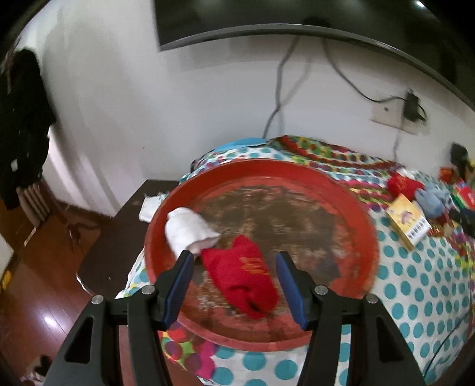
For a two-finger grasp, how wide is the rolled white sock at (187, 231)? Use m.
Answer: 0.061
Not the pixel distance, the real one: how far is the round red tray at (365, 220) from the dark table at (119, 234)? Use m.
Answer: 0.618
